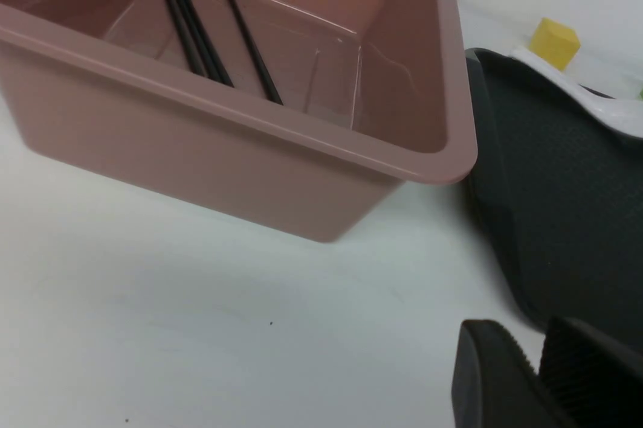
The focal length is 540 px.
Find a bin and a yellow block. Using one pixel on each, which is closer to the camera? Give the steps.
Bin: at (261, 175), depth ~ 23.9 cm
Yellow block: at (553, 41), depth ~ 51.6 cm
Depths: 23.9 < 51.6
Answer: bin
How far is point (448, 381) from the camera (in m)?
0.260
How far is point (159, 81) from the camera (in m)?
0.190
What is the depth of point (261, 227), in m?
0.281
